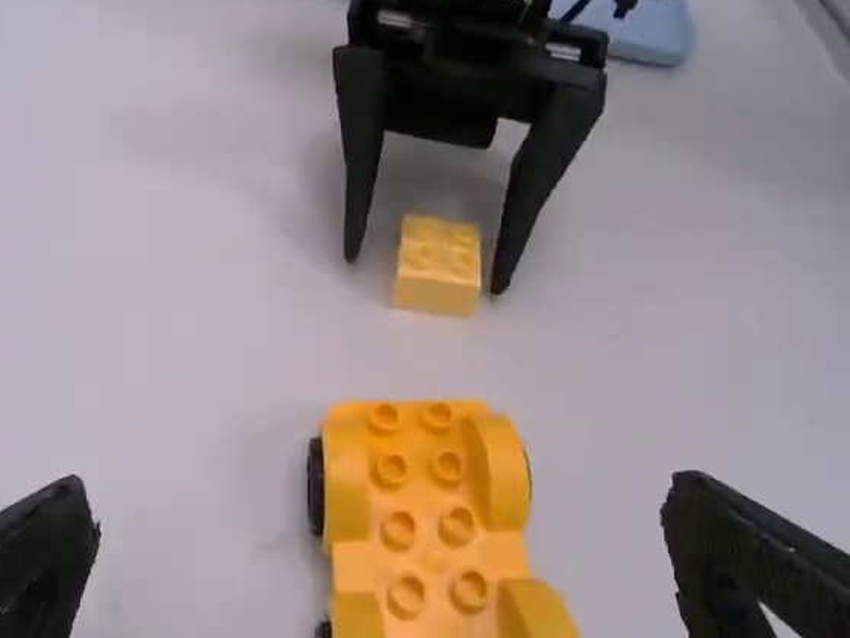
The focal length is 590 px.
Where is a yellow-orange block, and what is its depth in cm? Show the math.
Location: (437, 272)
Edge pixels: (433, 312), (447, 221)
Size in the image = √((447 - 433)² + (312 - 221)²) = 92 px
Physical size ≈ 3.8 cm
Distance from the camera = focal length · physical size / size in the image = 590 · 3.8 / 92 = 24.4 cm
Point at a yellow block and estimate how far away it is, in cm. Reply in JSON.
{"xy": [428, 479], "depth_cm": 16.5}
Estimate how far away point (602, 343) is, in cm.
23.6
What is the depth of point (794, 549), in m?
0.067
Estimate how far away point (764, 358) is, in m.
0.242
